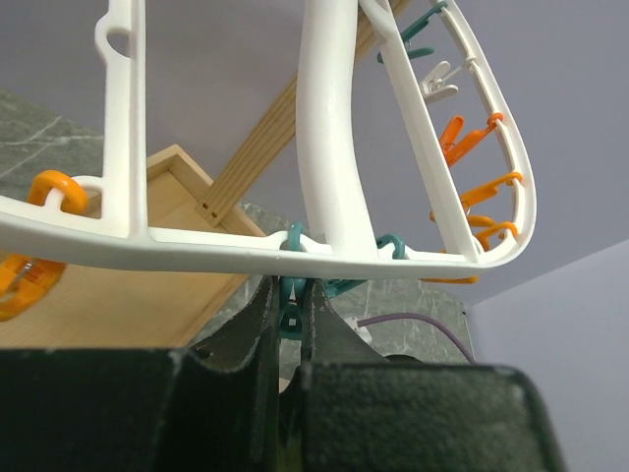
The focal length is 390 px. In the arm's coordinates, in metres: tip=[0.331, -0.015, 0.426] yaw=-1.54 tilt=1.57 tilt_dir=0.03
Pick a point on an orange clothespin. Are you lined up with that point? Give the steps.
Orange clothespin: pixel (27, 277)
Going straight down, the gripper lands at: (297, 284)
Error right in the image ≈ -0.081 m
Error up in the image ≈ -0.027 m
Image right, in the arm's axes = (cos(yaw), sin(yaw)) = (cos(-1.54), sin(-1.54)) = (0.031, -1.000)
Image up, in the arm's axes = (-sin(yaw), cos(yaw)) = (1.000, 0.031)
Move = error right × image right + error up × image up = -0.081 × (0.031, -1.000) + (-0.027) × (1.000, 0.031) = (-0.030, 0.080) m
Goal = tip + move = (0.331, -0.015) + (-0.030, 0.080) = (0.301, 0.065) m
Distance to move = √((-0.030)² + 0.080²) = 0.085 m
Lined up (within 0.02 m)? 0.085 ≥ 0.02, so no
